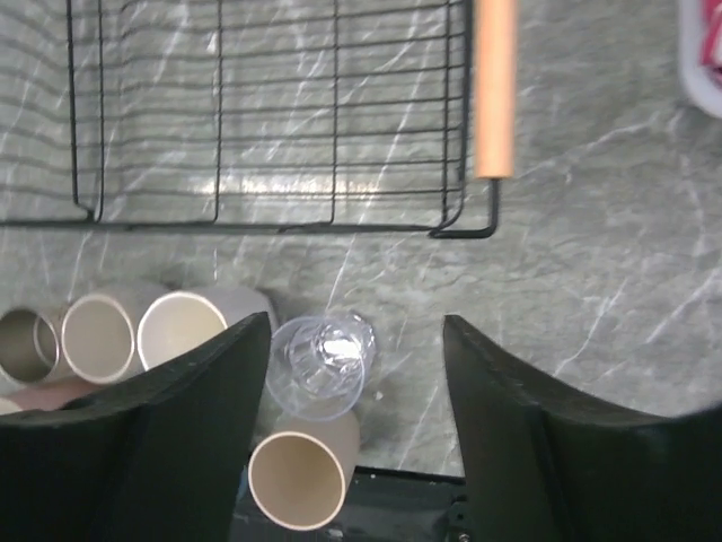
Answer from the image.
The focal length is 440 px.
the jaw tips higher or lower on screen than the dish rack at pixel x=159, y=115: lower
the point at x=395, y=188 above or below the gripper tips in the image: above
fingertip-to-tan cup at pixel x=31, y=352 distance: 18 inches
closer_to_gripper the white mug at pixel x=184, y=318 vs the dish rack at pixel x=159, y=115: the white mug
